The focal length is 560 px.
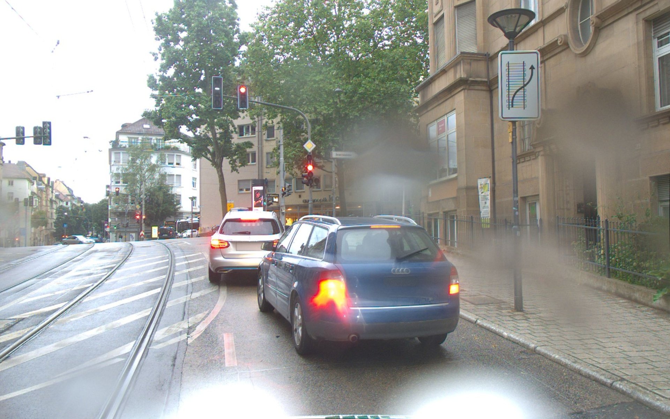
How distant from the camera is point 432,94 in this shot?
2093 centimetres

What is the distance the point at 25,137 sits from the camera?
3135 cm

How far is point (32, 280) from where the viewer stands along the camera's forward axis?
13.1 m

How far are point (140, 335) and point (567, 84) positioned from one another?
1218 centimetres

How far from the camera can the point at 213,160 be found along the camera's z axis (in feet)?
174

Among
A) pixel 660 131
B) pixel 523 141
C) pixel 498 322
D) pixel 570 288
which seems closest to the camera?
pixel 498 322

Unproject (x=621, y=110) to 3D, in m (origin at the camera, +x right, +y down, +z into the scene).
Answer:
(6.16, -2.01, 12.37)

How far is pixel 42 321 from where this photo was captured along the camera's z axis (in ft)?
26.6

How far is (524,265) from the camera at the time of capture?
14.5m

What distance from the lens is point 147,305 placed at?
30.0ft

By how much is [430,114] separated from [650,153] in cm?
1012

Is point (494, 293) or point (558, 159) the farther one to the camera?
point (558, 159)

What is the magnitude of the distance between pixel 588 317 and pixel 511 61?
371 centimetres

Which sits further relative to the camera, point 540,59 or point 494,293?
point 494,293

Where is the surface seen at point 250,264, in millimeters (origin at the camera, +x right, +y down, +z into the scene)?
(-1818, 1127, 11350)

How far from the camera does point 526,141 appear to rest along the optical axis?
16.7 m

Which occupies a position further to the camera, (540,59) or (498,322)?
(540,59)

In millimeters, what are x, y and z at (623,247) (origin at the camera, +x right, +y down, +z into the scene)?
(5040, 704, 10052)

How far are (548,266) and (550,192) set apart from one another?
1.87 m

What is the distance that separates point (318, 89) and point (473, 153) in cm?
2682

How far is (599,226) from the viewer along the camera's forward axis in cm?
1034

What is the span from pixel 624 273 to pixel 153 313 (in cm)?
784

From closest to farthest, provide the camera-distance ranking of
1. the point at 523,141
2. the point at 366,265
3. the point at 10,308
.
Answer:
the point at 366,265 < the point at 10,308 < the point at 523,141
